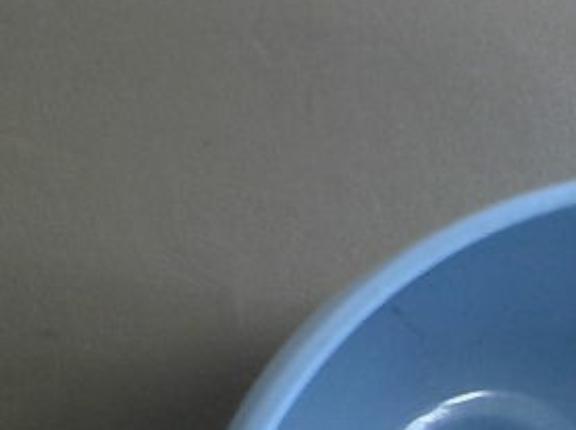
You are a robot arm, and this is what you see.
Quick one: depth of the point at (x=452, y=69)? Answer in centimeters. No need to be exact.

~19 cm

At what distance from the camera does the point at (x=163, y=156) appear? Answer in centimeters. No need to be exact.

~18 cm

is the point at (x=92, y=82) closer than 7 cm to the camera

no

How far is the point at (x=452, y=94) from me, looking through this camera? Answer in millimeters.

~191 mm

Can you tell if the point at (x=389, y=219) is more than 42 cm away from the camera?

no

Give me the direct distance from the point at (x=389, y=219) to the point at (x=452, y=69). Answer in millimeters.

~32 mm

